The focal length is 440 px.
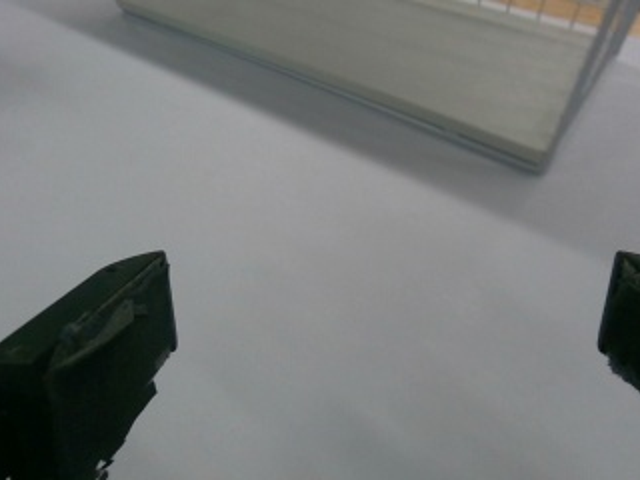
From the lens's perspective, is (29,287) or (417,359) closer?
(417,359)

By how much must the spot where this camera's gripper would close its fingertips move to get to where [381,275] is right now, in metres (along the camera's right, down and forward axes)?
(0.014, 0.011, 0.100)

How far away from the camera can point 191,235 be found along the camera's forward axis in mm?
236

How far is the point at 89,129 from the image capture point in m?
0.302

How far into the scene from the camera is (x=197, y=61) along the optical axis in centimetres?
34.8

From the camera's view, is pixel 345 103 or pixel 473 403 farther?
pixel 345 103

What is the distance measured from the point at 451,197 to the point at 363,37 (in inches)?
6.43

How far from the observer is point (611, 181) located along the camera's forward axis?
239mm

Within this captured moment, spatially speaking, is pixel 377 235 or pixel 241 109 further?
pixel 241 109

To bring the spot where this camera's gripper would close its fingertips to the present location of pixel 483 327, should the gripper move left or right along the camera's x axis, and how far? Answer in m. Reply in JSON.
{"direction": "right", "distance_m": 0.057}

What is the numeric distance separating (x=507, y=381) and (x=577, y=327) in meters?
0.044

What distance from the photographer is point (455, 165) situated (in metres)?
0.256

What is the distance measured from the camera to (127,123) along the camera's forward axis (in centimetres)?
30.3

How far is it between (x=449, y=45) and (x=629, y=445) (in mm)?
274

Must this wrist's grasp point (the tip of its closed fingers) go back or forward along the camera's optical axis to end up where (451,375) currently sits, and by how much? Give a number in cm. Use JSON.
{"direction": "forward", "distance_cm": 6.6}

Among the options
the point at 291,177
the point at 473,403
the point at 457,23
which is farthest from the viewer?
the point at 457,23

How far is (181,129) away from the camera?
295 mm

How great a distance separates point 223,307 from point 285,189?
0.081 meters

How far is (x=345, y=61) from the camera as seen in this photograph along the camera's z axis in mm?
310

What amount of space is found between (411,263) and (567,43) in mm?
227

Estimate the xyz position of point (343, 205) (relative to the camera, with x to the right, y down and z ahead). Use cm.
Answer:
(1.3, -1.9, 24.2)

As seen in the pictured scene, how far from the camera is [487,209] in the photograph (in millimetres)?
233

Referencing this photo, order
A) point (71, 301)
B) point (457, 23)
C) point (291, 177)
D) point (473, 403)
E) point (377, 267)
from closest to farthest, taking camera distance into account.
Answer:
point (71, 301), point (473, 403), point (377, 267), point (291, 177), point (457, 23)

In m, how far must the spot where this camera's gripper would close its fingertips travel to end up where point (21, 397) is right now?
0.078

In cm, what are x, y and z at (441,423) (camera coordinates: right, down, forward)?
(4.7, 7.1, 16.6)

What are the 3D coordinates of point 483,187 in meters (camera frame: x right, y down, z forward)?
(0.093, -0.030, 0.243)

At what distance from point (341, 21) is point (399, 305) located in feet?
0.833
